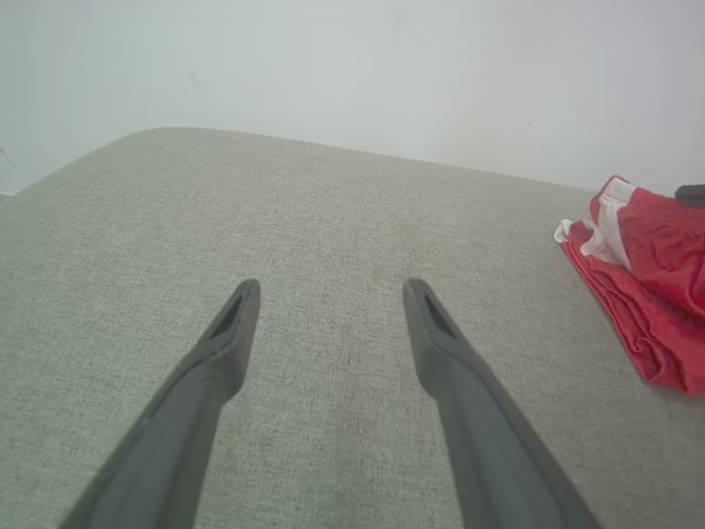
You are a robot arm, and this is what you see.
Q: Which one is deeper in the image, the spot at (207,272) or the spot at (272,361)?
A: The spot at (207,272).
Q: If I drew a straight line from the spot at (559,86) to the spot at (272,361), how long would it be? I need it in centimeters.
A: 62.5 centimetres.
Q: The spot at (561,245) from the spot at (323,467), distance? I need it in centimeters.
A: 26.8 centimetres.
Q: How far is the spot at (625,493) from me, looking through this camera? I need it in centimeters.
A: 16.6 centimetres.
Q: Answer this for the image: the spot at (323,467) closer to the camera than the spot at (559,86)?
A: Yes.
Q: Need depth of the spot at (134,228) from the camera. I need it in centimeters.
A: 26.0 centimetres.
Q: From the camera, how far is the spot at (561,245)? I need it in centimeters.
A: 31.2 centimetres.
